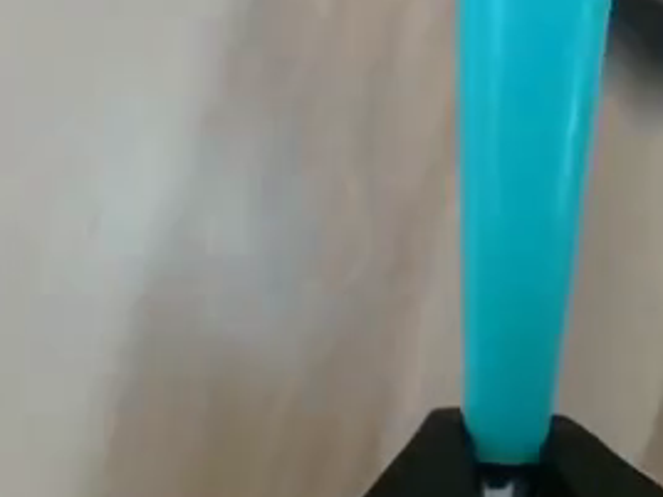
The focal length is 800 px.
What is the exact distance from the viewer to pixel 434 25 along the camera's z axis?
0.423 ft

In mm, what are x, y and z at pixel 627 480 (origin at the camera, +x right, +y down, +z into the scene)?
(31, 24, 78)

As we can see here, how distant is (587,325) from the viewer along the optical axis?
0.122 metres

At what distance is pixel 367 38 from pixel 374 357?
5.1cm

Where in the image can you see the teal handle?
(520, 231)

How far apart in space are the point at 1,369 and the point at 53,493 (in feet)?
0.072

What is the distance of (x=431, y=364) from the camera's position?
12.6cm

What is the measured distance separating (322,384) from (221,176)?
37 mm

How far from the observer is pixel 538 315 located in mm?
79

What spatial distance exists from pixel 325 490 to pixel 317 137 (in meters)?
0.057

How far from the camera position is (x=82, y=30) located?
13.7cm

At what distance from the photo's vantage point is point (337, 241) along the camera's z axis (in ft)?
0.425

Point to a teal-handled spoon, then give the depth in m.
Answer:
[533, 134], 0.069 m

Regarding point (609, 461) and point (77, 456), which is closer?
point (609, 461)

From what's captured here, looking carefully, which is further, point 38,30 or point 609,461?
point 38,30

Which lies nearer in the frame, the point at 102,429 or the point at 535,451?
the point at 535,451

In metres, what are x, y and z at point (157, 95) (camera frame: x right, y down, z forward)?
(-0.027, -0.024, 0.135)

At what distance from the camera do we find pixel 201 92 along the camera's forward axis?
13.4 cm

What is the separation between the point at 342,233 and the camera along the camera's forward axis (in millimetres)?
129
